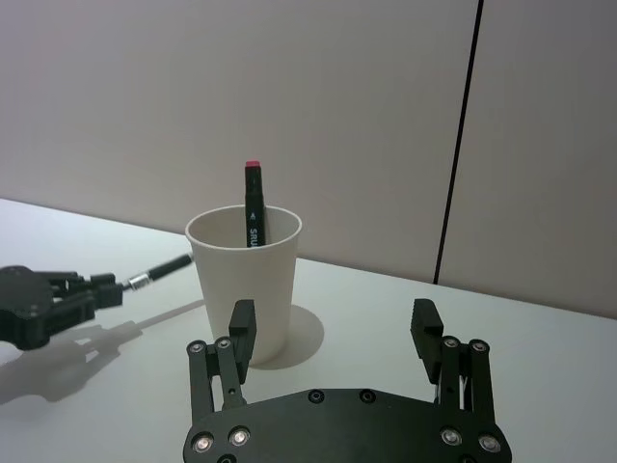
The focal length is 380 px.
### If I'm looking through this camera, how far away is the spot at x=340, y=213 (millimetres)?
Roughly 444 millimetres

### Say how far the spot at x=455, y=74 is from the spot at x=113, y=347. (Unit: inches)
Roughly 15.4 inches

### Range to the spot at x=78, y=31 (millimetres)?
Roughly 477 millimetres

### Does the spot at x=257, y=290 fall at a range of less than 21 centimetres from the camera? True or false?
False

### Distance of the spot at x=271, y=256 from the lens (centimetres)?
Roughly 26.2 centimetres

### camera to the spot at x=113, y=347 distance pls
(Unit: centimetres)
Roughly 32.6 centimetres

